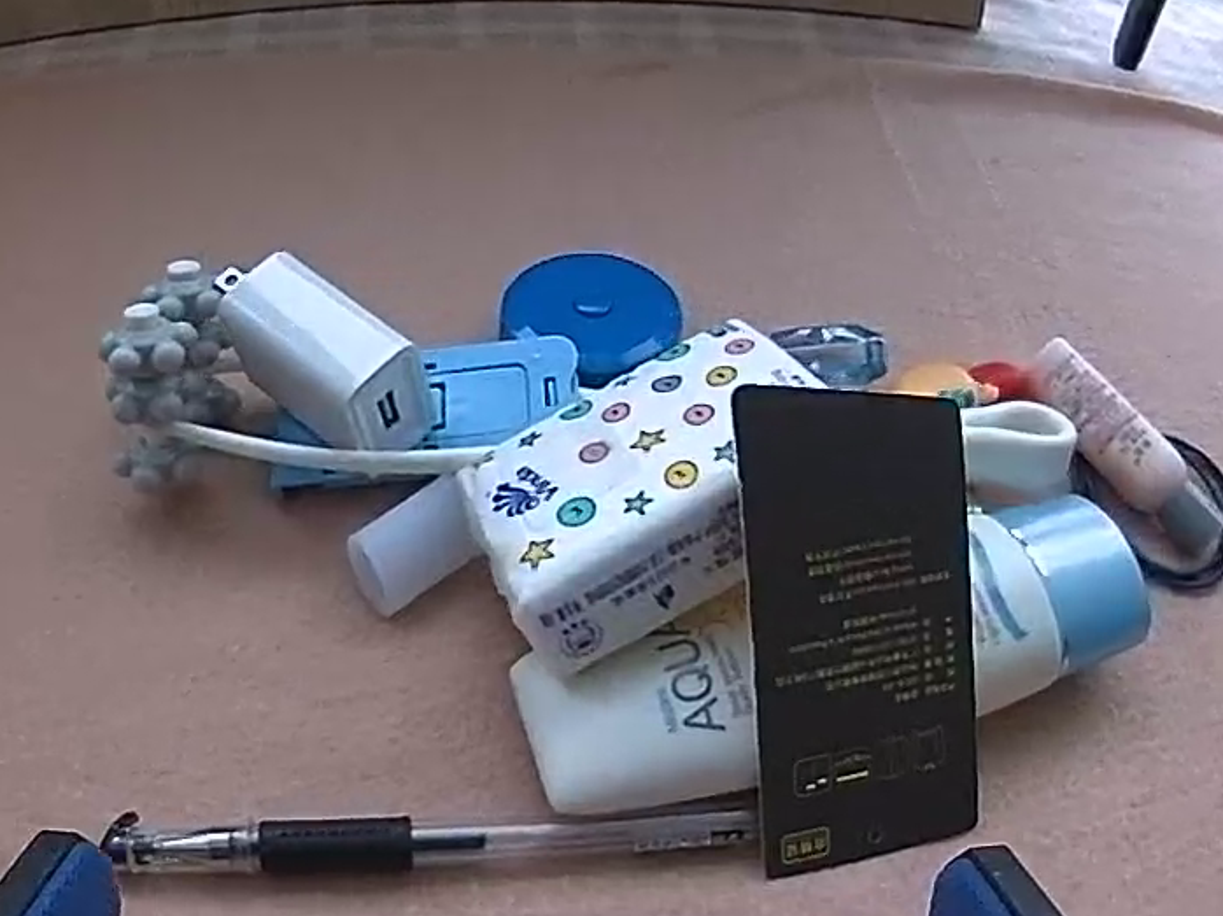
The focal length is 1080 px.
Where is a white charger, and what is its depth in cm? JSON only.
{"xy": [319, 351], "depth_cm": 22.9}
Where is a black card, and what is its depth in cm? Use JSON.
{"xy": [854, 486], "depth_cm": 19.5}
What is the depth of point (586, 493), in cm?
20.4
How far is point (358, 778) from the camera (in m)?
0.218
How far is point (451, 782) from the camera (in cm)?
21.8
